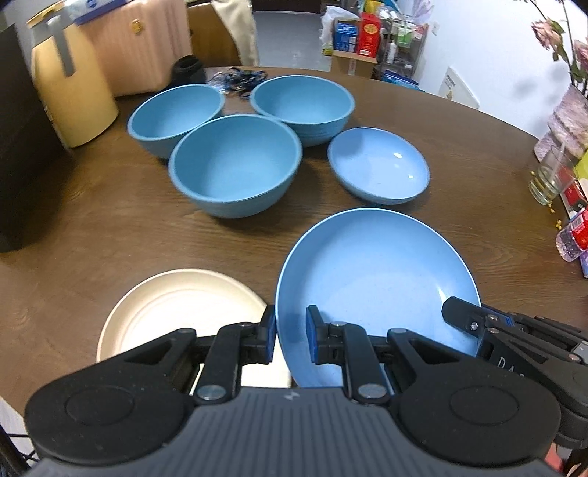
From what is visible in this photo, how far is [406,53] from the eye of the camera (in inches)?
59.85

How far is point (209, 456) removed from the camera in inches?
1.49

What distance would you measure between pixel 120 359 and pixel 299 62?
2677mm

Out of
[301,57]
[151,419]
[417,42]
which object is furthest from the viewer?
[301,57]

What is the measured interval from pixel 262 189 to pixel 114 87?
0.478 m

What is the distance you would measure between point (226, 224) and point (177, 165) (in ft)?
0.308

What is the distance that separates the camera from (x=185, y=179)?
0.300m

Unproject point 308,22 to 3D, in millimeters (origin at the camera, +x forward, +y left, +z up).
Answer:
(2925, -220, 3131)

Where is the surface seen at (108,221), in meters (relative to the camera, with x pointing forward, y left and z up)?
(0.324, 0.261, 0.033)

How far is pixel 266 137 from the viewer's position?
334 mm

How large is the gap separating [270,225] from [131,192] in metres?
0.217

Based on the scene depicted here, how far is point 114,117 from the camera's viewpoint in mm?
437

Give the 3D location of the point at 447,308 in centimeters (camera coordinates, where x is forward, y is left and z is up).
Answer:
(16.4, -10.6, -4.4)

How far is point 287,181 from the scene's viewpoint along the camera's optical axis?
10.87 inches

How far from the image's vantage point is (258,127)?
1.081 feet

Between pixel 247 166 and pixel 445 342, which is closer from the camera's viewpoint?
pixel 445 342

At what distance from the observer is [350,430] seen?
46mm

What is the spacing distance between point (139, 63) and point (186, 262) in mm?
451

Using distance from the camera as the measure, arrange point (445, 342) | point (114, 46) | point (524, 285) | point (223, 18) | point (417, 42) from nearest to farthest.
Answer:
point (445, 342) → point (524, 285) → point (114, 46) → point (223, 18) → point (417, 42)

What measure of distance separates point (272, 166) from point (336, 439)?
0.331 metres

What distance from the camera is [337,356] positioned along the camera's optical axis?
9.7cm

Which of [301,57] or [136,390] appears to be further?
[301,57]

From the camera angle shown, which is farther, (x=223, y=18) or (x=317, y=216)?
(x=223, y=18)
